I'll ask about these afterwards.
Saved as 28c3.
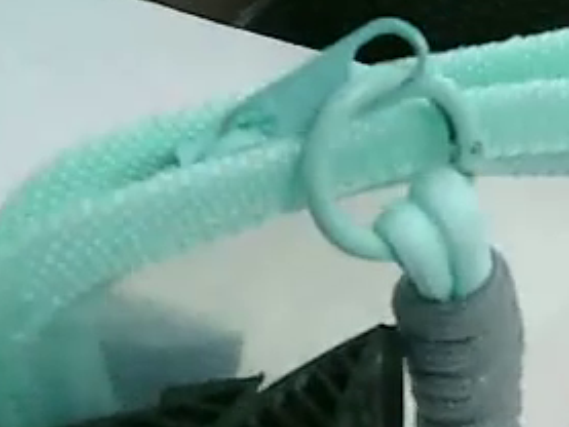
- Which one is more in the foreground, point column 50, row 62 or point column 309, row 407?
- point column 309, row 407
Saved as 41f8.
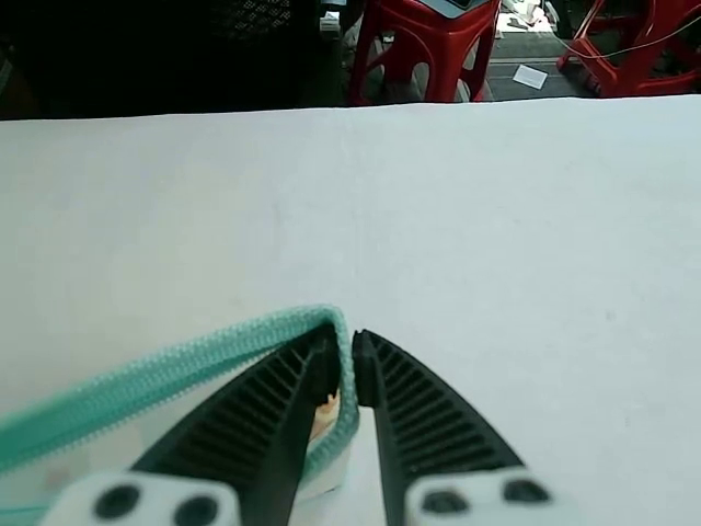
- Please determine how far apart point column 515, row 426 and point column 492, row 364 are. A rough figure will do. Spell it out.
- four centimetres
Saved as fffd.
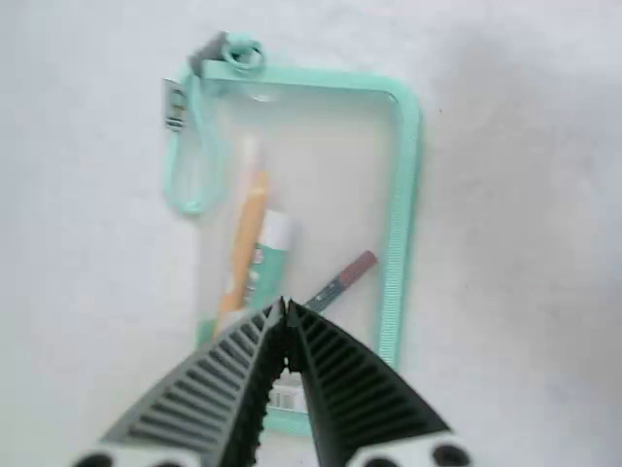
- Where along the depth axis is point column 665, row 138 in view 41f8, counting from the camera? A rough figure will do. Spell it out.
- thirty-seven centimetres
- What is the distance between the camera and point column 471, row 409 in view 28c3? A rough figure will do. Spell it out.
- thirteen centimetres
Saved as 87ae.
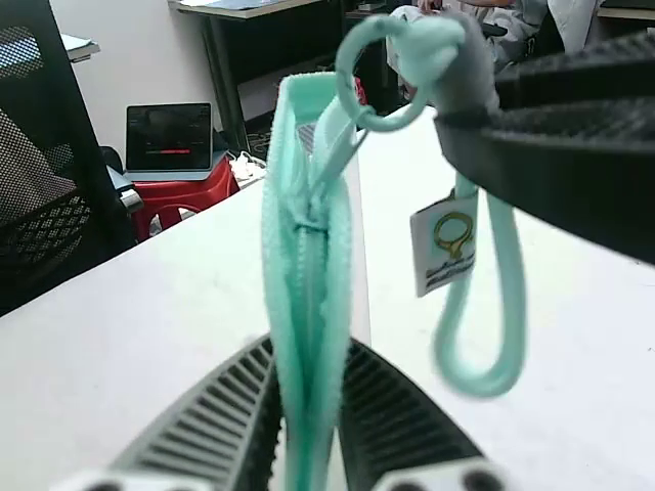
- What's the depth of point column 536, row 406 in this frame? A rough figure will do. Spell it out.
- twenty-nine centimetres
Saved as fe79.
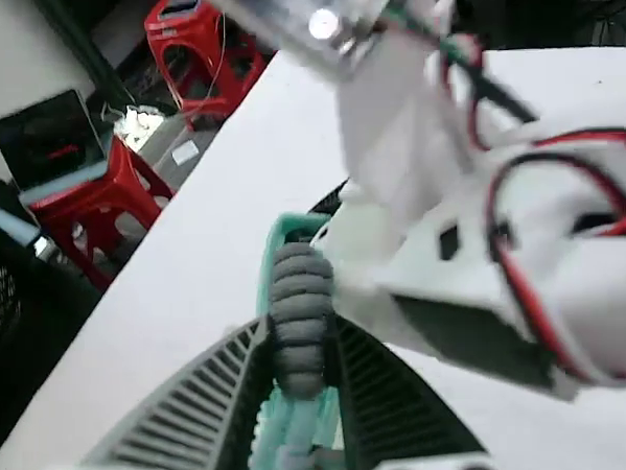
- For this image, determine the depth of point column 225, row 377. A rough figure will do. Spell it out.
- ten centimetres
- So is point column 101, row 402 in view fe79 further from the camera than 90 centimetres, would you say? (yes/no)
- no
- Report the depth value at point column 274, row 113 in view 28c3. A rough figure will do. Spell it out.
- eleven centimetres
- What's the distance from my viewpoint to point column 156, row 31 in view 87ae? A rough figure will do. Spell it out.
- two hundred twenty centimetres
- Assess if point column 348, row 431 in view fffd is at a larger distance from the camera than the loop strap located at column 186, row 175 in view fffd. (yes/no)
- no
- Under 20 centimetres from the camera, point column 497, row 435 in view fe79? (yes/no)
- no
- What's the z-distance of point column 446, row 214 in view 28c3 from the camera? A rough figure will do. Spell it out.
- eleven centimetres
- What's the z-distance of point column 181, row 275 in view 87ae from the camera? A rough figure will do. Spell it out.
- forty-three centimetres
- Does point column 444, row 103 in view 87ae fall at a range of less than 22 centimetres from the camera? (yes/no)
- yes
